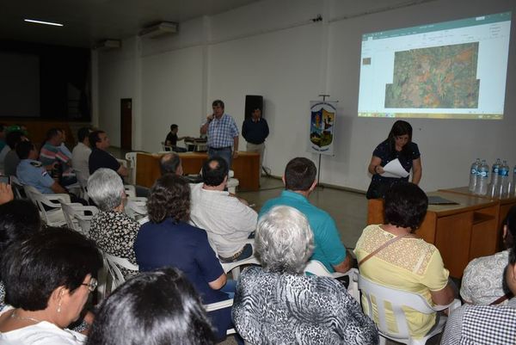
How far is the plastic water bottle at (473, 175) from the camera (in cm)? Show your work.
Edge pixels: (476, 158), (471, 192)
Real size ≈ 31.8 cm
Apparent size = sqrt((476 - 471)^2 + (192 - 158)^2) = 34 px
Focal length ≈ 420 px
Distance = focal length * real size / apparent size = 420 * 31.8 / 34 = 392.8 cm
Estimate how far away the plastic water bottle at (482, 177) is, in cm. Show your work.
Edge pixels: (484, 160), (480, 195)
Real size ≈ 32.5 cm
Apparent size = sqrt((484 - 480)^2 + (195 - 160)^2) = 35 px
Distance = focal length * real size / apparent size = 420 * 32.5 / 35 = 390.0 cm
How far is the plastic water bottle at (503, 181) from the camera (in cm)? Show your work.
Edge pixels: (504, 161), (503, 197)
Real size ≈ 33.7 cm
Apparent size = sqrt((504 - 503)^2 + (197 - 161)^2) = 36 px
Distance = focal length * real size / apparent size = 420 * 33.7 / 36 = 393.2 cm
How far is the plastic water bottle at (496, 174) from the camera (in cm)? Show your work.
Edge pixels: (497, 158), (493, 186)
Real size ≈ 25.4 cm
Apparent size = sqrt((497 - 493)^2 + (186 - 158)^2) = 28 px
Distance = focal length * real size / apparent size = 420 * 25.4 / 28 = 381.0 cm
